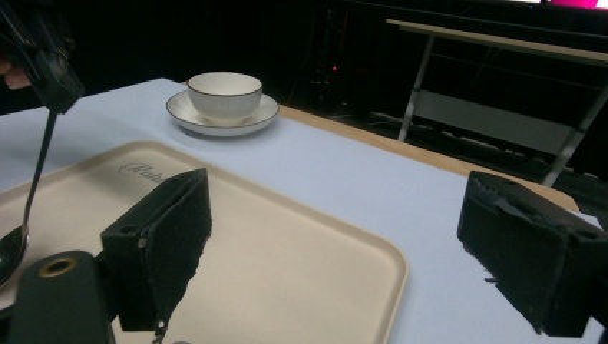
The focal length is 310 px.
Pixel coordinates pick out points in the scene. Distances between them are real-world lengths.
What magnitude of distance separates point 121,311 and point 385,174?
0.408 m

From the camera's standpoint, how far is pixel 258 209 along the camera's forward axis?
0.343m

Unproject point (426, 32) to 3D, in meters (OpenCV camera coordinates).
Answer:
(0.458, -0.519, 1.154)

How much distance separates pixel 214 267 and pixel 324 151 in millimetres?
262

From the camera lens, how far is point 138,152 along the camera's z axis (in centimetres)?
41.4

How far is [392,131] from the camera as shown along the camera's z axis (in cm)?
209.1

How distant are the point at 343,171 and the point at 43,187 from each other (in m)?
0.352

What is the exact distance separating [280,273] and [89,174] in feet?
0.857

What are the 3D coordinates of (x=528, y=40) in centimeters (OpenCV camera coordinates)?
(75.7, -44.1, 104.1)

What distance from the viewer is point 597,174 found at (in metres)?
1.808

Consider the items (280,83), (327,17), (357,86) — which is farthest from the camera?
(357,86)

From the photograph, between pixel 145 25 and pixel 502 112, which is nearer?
pixel 145 25

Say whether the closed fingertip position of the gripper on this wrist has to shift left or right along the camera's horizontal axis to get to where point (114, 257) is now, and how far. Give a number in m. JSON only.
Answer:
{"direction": "left", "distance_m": 0.047}

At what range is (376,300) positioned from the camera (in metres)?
0.262

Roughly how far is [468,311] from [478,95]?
1829 mm

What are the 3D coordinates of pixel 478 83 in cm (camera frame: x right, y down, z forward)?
(98.6, -49.6, 174.8)

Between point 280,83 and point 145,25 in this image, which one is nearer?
point 145,25

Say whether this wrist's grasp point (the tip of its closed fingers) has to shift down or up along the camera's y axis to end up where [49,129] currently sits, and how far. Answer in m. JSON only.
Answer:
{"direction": "up", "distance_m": 0.039}

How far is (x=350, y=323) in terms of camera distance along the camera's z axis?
0.793ft

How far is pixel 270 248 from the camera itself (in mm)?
298

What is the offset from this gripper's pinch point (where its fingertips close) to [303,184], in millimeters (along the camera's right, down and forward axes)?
(-9, 10, 287)

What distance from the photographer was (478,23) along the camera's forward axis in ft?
3.491

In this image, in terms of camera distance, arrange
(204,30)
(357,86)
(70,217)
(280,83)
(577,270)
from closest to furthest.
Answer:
(577,270)
(70,217)
(204,30)
(280,83)
(357,86)

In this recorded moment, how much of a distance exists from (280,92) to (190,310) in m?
1.822

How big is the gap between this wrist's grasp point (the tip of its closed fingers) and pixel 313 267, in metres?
0.191

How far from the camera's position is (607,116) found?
166.5 centimetres

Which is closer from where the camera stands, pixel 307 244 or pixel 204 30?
pixel 307 244
